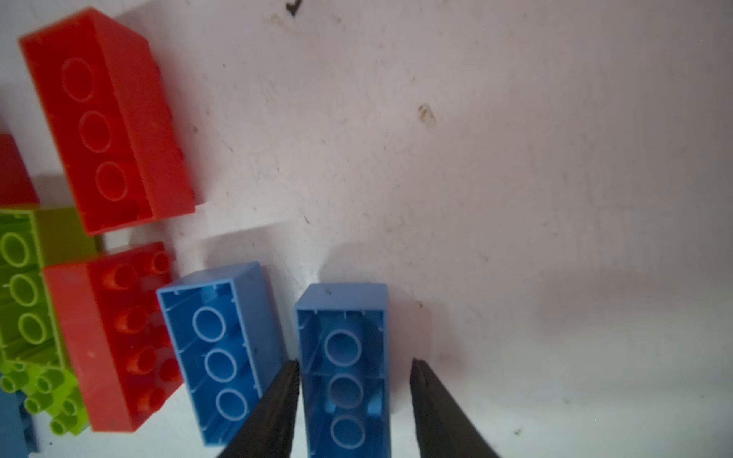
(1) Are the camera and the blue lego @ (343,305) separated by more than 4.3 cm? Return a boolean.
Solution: True
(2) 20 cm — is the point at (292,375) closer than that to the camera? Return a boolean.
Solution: True
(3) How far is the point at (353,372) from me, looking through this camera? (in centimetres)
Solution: 9.1 cm
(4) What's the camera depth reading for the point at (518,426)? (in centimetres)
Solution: 10.8 cm
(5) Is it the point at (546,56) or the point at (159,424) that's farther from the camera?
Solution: The point at (159,424)
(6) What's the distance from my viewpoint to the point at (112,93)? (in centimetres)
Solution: 8.8 cm
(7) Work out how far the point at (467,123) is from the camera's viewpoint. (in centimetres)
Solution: 9.1 cm
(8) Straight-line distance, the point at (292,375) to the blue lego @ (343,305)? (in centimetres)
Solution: 2.7 cm
